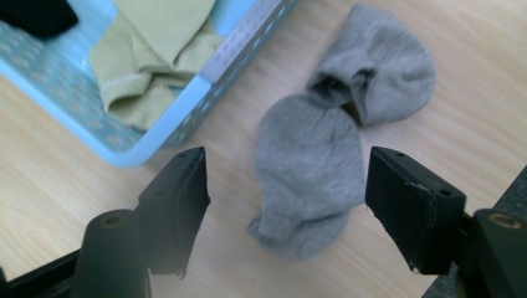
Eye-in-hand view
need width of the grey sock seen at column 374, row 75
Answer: About 8.4 centimetres across.
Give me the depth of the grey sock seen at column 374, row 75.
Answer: I'd estimate 19.8 centimetres.
